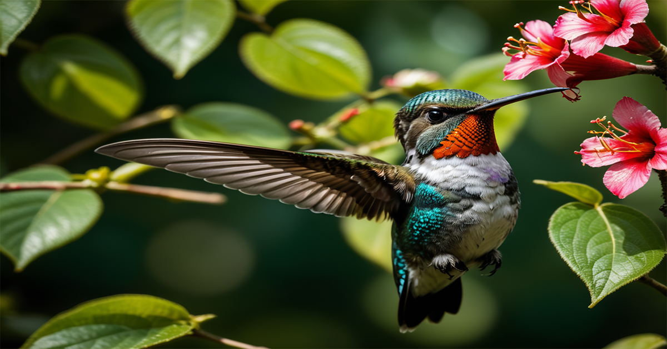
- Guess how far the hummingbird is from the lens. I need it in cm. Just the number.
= 13.1
